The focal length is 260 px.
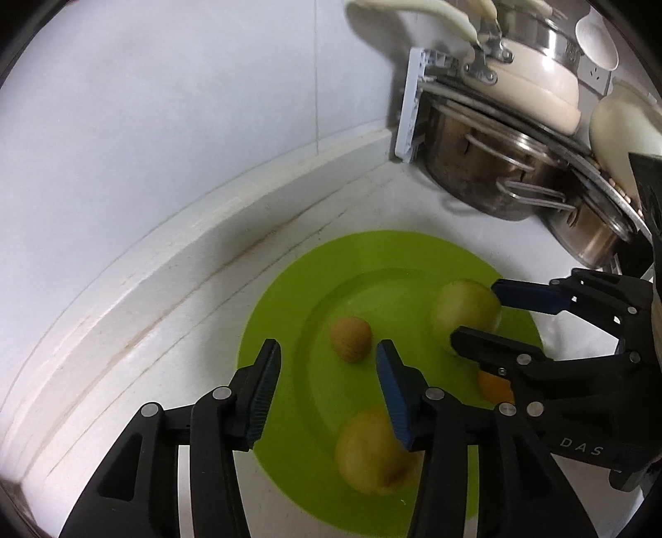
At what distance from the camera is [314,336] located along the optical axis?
0.539 ft

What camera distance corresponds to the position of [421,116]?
0.833 ft

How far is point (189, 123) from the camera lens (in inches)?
4.82

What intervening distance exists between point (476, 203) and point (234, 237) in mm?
265

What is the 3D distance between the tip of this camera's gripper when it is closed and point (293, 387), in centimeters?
3.6

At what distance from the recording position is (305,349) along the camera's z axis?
15.7 centimetres

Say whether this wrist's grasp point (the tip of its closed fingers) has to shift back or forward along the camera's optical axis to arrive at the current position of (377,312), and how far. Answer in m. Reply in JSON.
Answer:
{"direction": "forward", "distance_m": 0.047}

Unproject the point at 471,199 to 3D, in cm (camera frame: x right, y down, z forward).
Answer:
(16.9, -9.7, 25.6)

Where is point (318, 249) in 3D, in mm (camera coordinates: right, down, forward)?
(-8, -24, 189)

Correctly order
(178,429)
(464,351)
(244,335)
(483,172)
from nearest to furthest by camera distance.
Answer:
(178,429) → (464,351) → (244,335) → (483,172)

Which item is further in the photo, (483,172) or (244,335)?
(483,172)

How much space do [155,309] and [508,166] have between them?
348mm

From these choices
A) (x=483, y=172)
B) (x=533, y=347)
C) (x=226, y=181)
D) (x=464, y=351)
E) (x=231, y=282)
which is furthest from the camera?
(x=483, y=172)

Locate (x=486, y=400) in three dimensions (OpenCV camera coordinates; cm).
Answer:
(10.2, 7.7, 12.8)

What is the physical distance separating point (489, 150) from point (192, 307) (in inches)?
11.16

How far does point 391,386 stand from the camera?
0.09m

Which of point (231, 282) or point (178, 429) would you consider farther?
point (231, 282)

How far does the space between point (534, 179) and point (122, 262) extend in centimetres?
38.5

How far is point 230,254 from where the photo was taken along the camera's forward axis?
0.20 meters

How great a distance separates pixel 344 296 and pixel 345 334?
0.119ft

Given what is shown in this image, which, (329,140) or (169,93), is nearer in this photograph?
(169,93)

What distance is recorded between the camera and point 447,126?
0.716 ft

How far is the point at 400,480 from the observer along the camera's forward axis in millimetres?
77

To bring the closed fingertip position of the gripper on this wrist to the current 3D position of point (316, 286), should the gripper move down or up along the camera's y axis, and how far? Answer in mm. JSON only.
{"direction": "up", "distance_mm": 31}

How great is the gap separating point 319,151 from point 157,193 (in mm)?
159

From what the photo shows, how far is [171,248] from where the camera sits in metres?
0.16

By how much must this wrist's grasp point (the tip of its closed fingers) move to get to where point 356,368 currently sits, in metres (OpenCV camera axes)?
(0.018, 0.021, 0.024)
